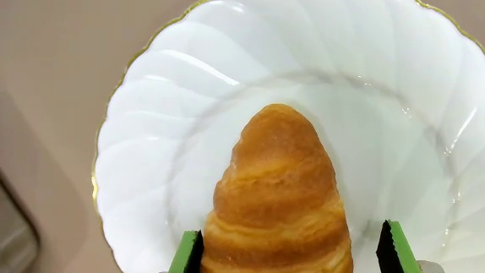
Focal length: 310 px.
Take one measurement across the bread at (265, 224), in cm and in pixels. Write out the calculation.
Real size ≈ 5.7 cm
Edges: (205, 224), (346, 224)
Size in the image = 346 - 205 = 141 px
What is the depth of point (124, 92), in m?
0.124
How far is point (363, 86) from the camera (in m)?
0.119
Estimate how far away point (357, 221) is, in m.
0.142
